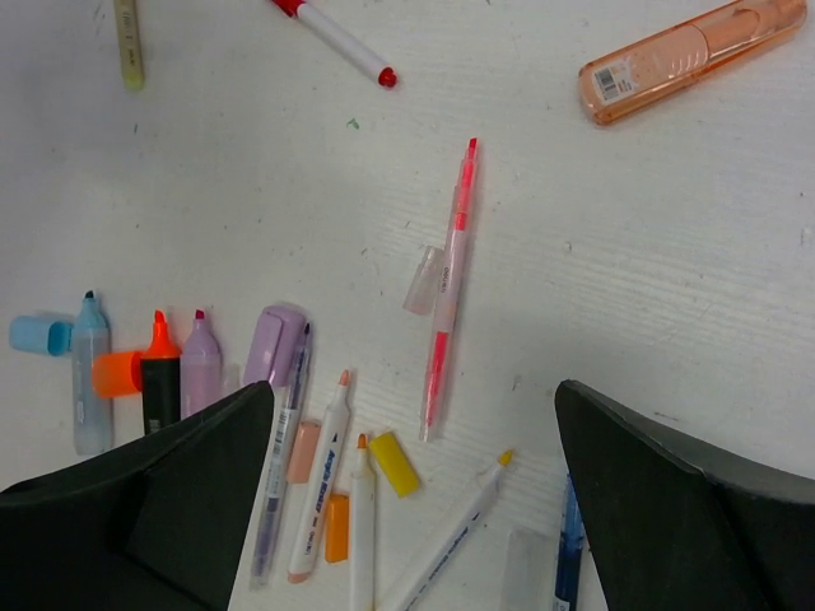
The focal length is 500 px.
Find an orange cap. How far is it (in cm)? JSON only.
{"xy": [338, 514], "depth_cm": 25.0}
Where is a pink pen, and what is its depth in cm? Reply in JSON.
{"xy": [460, 219], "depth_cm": 23.5}
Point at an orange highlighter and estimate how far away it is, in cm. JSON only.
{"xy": [162, 357], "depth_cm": 28.4}
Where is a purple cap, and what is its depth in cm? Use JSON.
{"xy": [278, 331], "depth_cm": 25.5}
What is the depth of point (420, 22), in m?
0.254
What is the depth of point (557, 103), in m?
0.228
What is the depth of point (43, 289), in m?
0.343
